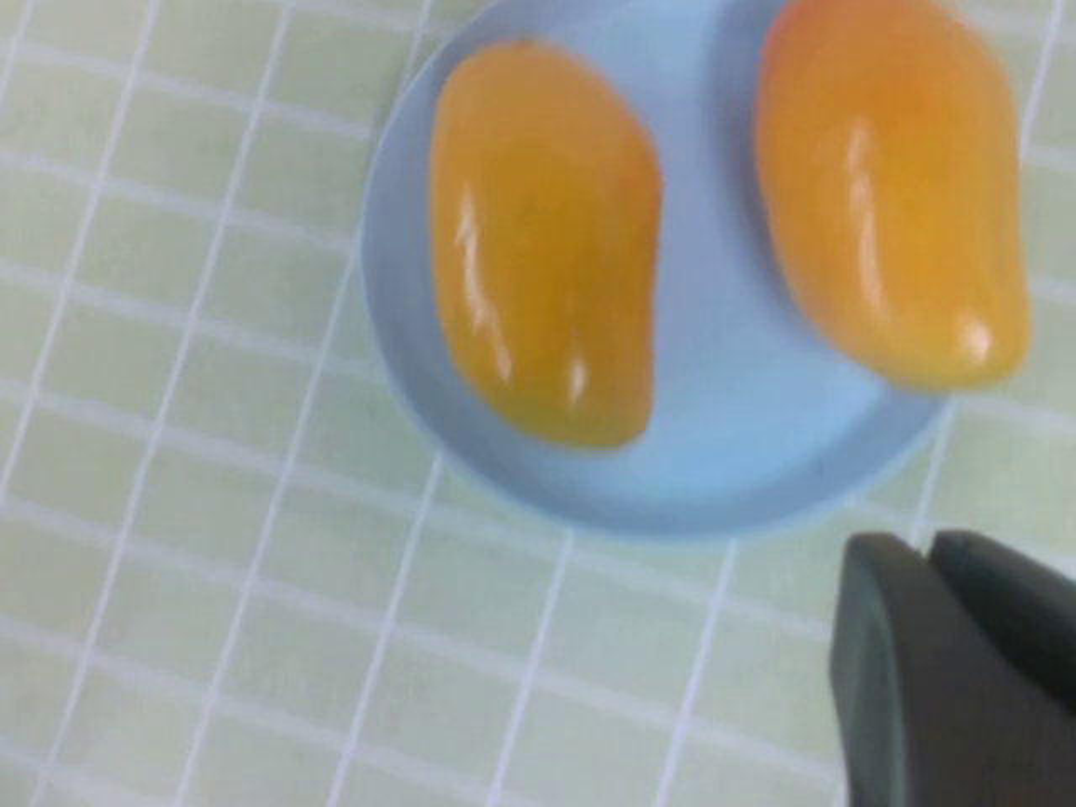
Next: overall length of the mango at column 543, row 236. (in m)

0.109 metres

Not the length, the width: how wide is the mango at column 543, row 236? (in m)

0.063 metres

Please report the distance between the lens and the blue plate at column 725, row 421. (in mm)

317 millimetres

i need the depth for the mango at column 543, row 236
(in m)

0.266 metres

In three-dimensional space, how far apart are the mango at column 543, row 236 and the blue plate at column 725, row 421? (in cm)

9.1 centimetres

